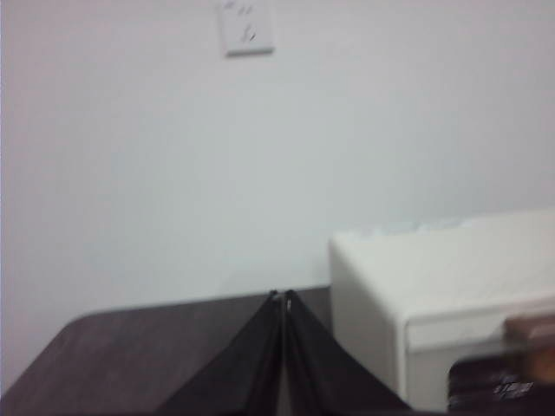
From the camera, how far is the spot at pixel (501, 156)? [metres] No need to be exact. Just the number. 0.77
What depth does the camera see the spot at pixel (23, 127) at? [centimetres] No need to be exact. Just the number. 68
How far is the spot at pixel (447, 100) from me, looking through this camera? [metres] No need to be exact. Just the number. 0.74
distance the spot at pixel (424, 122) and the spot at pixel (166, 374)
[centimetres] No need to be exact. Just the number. 61
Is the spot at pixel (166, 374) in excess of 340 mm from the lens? yes
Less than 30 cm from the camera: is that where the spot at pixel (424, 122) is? no
